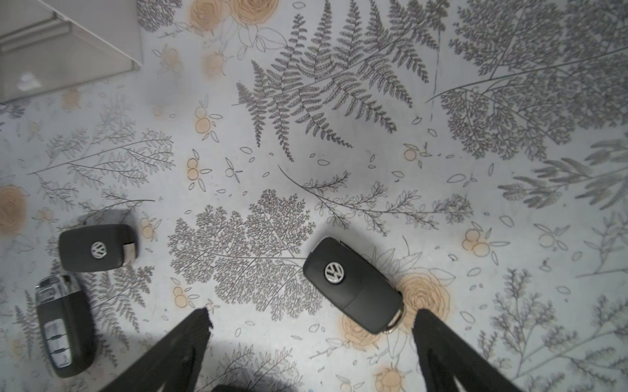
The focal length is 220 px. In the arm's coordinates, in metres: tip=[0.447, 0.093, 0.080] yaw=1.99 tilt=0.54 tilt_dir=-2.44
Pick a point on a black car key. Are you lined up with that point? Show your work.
Black car key: at (356, 287)
Where the gripper would land: (324, 284)
Error right in the image: about 0.021 m
Error up in the image: about 0.000 m
Image right, in the arm's axes = (cos(yaw), sin(yaw)) = (cos(1.99), sin(1.99)) = (-0.407, 0.913)
Image up, in the arm's axes = (-sin(yaw), cos(yaw)) = (-0.913, -0.407)
Move = error right * image right + error up * image up = 0.021 * (-0.407, 0.913) + 0.000 * (-0.913, -0.407) = (-0.009, 0.019) m
Target = tip + move = (0.447, 0.093) + (-0.009, 0.019) = (0.438, 0.112) m
Length of the move = sqrt((-0.009)^2 + 0.019^2) = 0.021 m
Lined up (within 0.02 m)? 0.021 >= 0.02, so no
